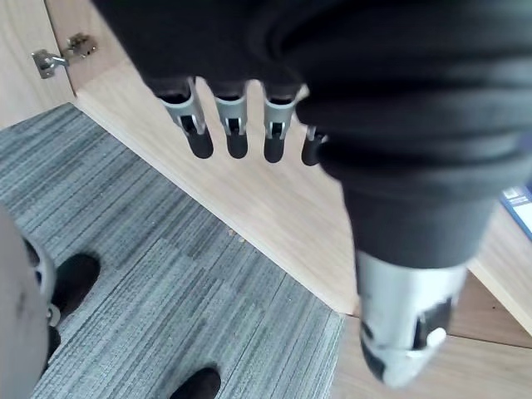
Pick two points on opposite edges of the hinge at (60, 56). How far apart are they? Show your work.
True span: about 9.5 cm
Edges: (36, 67), (95, 41)
Apparent span = sqrt((95 - 36)^2 + (67 - 41)^2) = 64 px
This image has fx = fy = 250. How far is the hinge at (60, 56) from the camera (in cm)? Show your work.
Depth = focal length * true span / apparent span = 250 * 9.5 / 64 = 37.1 cm
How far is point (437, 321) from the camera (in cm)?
6.0
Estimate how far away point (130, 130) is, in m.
0.503
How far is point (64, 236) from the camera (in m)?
0.468
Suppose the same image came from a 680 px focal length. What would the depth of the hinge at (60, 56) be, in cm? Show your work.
Depth = focal length * true span / apparent span = 680 * 9.5 / 64 = 100.9 cm
